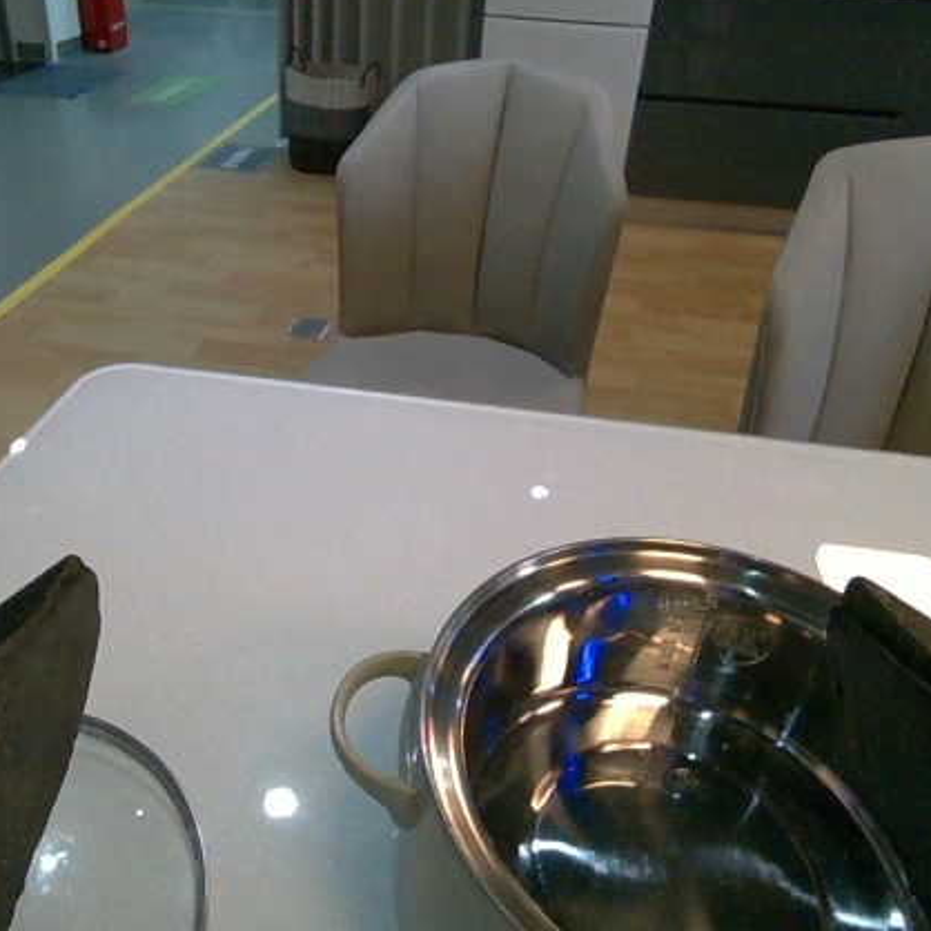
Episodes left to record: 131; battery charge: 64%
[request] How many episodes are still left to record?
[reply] There are 131 episodes left to record.
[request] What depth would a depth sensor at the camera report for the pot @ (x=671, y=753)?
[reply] roughly 17.0 inches
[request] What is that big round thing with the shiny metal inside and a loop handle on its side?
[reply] It is a cooking pot.
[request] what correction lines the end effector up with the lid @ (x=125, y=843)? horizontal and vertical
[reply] 5.3 inches to the left; 13.3 inches down
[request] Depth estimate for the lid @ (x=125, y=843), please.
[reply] roughly 17.3 inches
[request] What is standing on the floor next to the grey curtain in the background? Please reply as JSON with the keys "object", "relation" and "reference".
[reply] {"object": "basket", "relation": "next to", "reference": "curtain"}
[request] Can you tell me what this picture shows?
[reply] It shows a pale, glossy table with an open metal pot and a glass lid on it, two upholstered chairs behind it, and dark gripper fingers at the edges.
